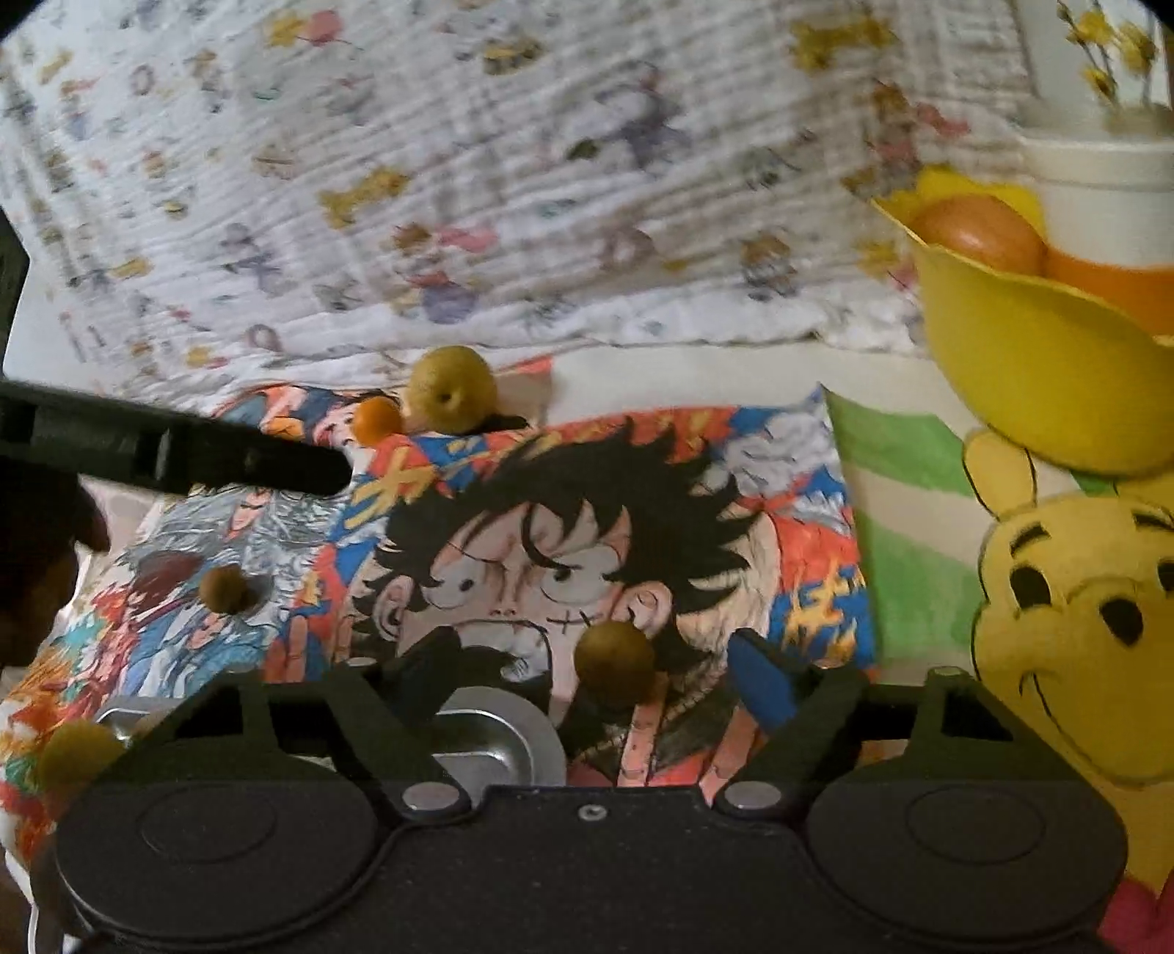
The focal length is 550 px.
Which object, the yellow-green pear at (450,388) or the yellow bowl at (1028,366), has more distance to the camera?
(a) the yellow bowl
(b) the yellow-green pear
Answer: b
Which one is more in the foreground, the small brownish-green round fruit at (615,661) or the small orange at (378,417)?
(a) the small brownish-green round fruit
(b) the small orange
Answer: a
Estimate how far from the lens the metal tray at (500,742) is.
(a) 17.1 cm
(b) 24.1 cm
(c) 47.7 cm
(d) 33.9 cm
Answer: a
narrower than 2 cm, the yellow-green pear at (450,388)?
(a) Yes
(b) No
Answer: b
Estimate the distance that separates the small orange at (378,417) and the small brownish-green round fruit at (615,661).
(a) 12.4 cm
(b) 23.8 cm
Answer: b
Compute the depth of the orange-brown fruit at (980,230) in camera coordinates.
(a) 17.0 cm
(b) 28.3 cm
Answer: a
